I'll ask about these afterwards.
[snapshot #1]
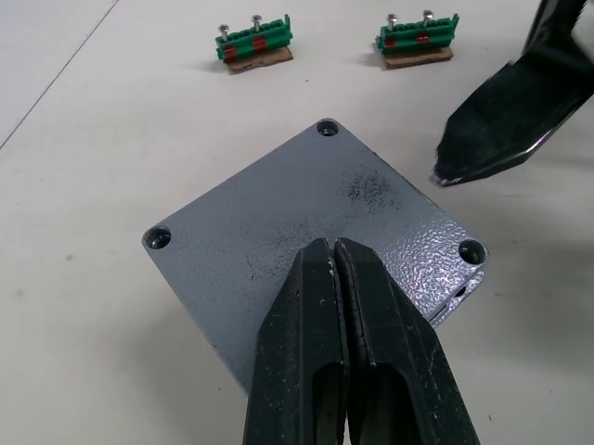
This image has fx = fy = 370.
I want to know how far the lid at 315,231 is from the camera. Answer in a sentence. From the lens, the lid at 315,231 is about 0.111 meters away.
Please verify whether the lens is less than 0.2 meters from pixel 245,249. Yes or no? Yes.
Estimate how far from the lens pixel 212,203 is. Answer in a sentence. The range from the camera to pixel 212,203 is 0.116 meters.
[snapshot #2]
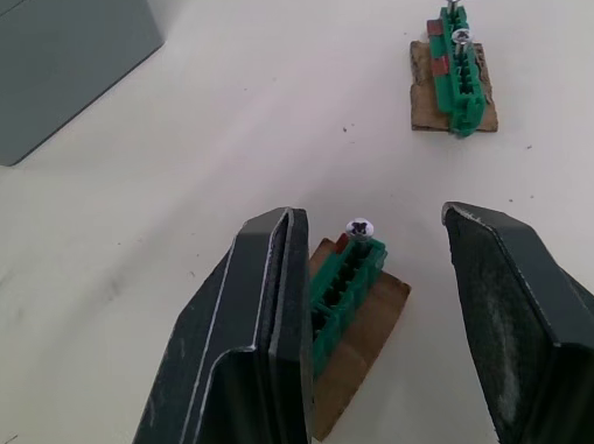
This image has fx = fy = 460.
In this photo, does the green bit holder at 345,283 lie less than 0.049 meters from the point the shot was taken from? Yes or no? No.
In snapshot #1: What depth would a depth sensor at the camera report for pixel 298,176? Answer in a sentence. In camera coordinates, pixel 298,176 has a depth of 0.121 meters.
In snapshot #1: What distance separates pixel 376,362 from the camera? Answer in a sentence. The camera depth at pixel 376,362 is 0.058 meters.
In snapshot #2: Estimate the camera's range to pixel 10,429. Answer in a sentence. The depth of pixel 10,429 is 0.104 meters.
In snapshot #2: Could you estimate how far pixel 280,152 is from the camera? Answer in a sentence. Seen from the camera, pixel 280,152 lies at a depth of 0.133 meters.
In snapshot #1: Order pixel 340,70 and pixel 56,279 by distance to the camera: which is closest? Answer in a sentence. When pixel 340,70 and pixel 56,279 are compared by distance to the camera, the closer is pixel 56,279.
